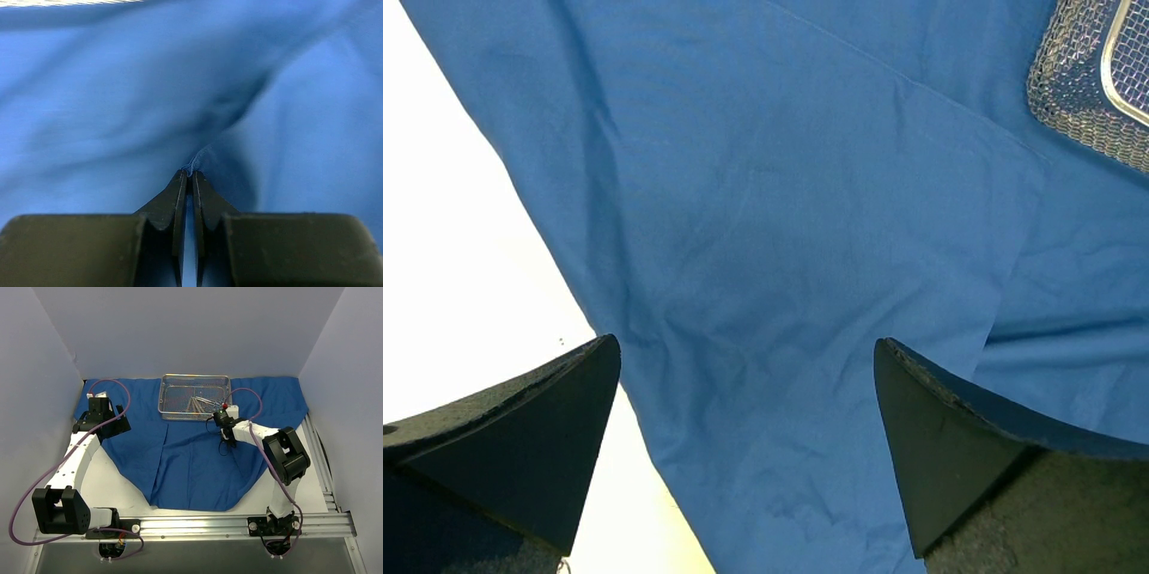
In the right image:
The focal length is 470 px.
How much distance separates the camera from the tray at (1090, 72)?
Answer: About 9.4 inches
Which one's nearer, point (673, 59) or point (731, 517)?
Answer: Point (673, 59)
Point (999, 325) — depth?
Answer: About 12.8 inches
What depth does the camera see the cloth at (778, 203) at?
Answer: About 11.3 inches
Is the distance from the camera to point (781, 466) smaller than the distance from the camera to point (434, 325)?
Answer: No
